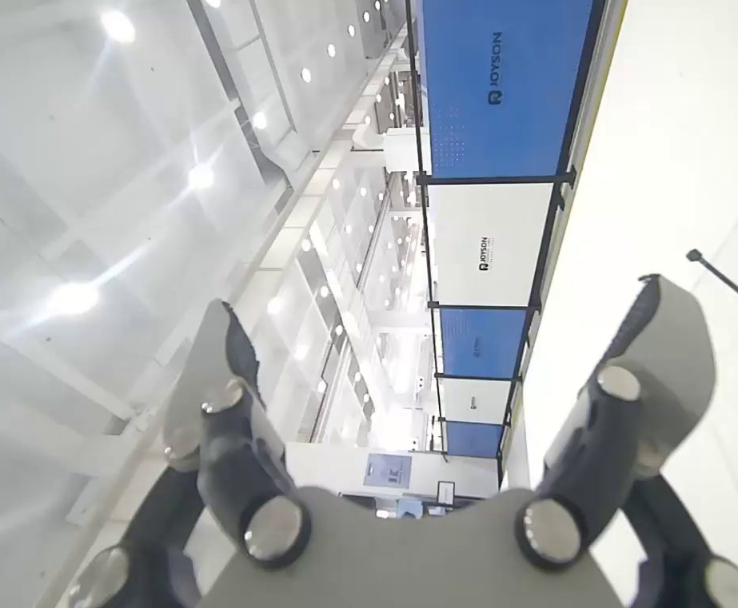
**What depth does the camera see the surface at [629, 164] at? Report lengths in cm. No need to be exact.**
Close to 29 cm.

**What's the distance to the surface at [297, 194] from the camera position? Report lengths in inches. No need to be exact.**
Maybe 292 in.

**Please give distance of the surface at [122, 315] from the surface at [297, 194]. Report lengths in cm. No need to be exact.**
About 363 cm, straight-line.

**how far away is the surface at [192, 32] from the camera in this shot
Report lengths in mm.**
Roughly 5561 mm.

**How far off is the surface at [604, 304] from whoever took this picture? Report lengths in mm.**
About 355 mm.

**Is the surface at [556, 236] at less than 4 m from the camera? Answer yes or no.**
yes

